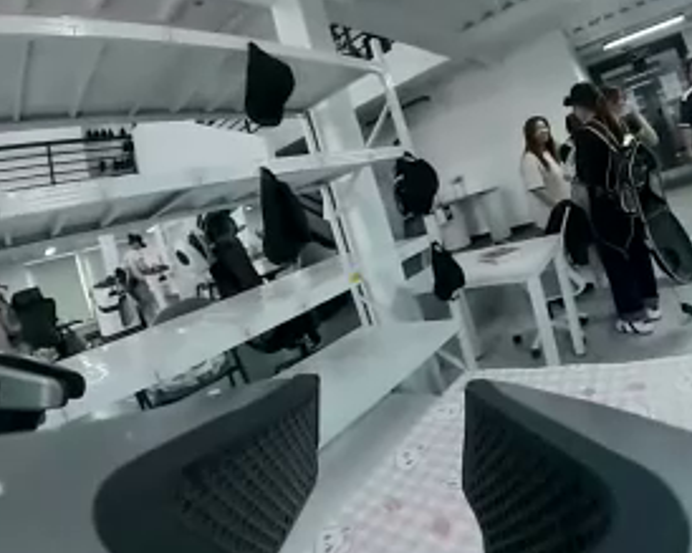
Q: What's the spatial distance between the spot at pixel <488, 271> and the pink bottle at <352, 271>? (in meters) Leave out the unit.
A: Not in view.
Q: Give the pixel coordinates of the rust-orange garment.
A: No rust-orange garment in this image.
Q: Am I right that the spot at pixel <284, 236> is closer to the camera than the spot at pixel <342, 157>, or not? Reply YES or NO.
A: YES.
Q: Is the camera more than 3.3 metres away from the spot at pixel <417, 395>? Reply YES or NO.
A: NO.
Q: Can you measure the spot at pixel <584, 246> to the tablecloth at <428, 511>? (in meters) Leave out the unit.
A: 1.91
